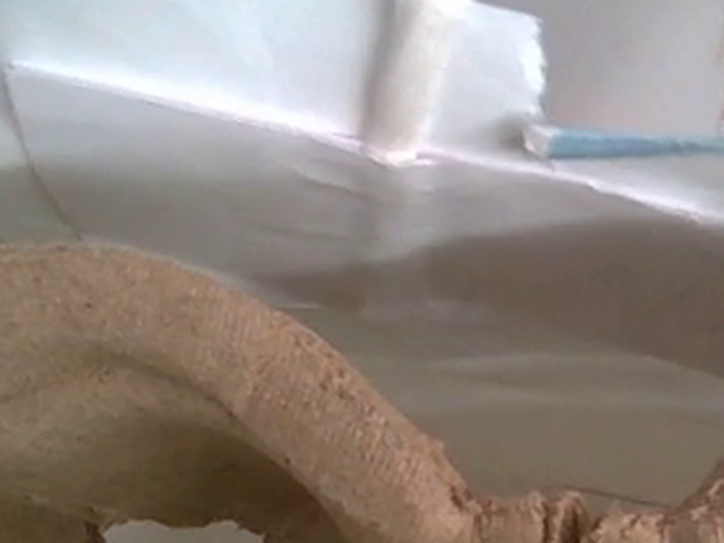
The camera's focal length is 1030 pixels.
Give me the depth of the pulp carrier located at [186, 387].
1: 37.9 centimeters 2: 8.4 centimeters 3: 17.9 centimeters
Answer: 2
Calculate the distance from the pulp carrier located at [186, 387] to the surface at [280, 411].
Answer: 1.1 centimeters
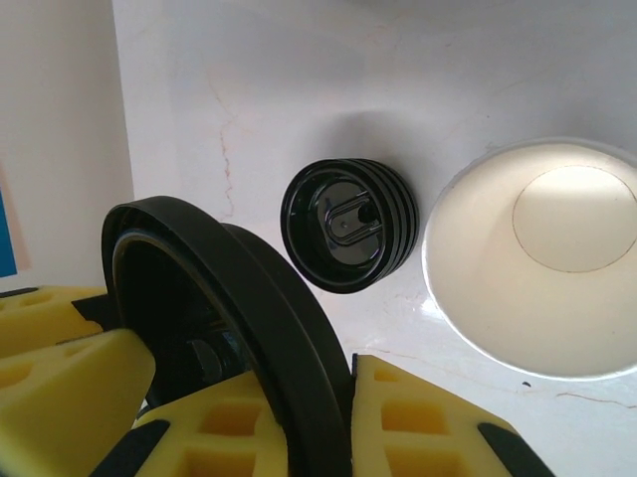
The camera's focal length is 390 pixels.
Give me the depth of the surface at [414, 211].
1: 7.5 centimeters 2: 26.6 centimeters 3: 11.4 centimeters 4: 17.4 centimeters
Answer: 2
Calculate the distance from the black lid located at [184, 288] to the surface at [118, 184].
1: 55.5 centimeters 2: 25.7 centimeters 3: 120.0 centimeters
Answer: 1
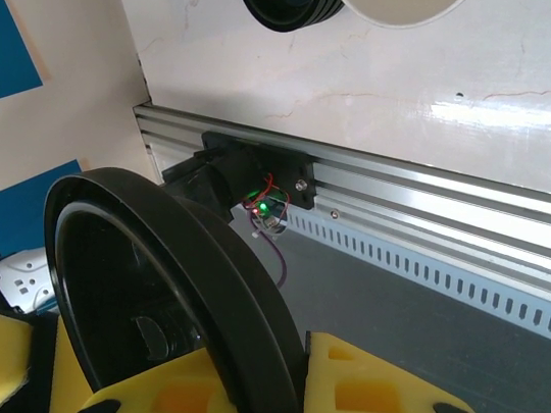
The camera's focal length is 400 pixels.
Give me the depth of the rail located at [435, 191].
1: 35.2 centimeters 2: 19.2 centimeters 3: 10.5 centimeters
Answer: 1
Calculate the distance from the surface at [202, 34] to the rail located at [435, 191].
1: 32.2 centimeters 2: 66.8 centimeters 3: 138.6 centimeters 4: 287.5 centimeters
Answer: 1
